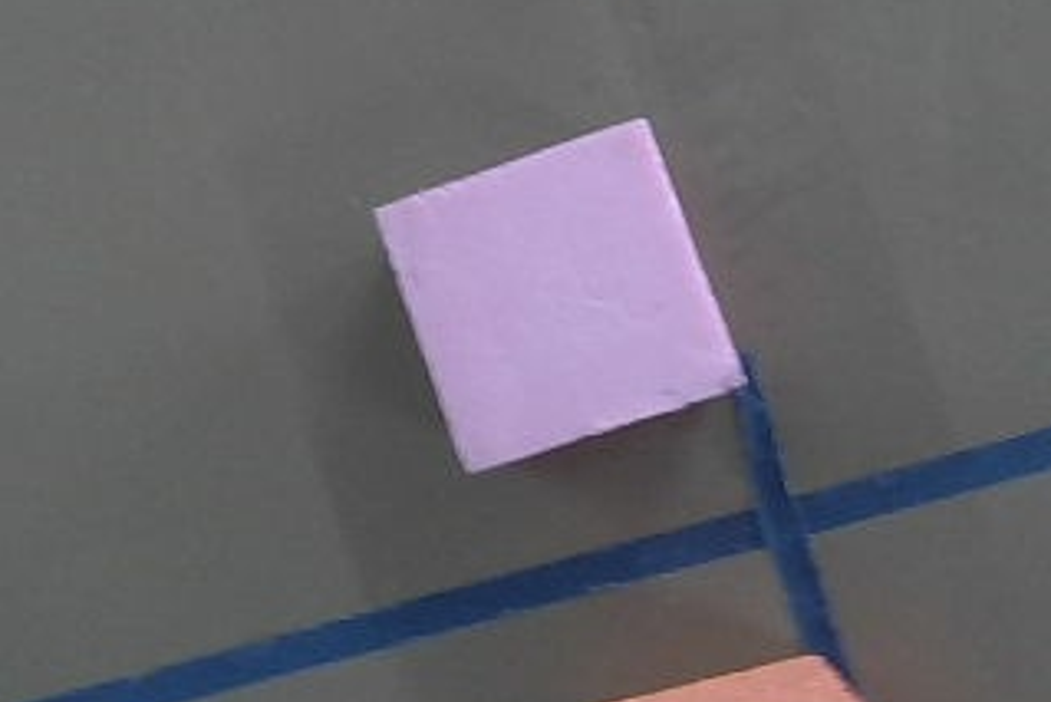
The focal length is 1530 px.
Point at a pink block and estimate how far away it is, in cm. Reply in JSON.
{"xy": [568, 321], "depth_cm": 32.5}
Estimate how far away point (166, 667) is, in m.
0.381
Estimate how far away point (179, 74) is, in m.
0.397
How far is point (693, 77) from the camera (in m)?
0.387
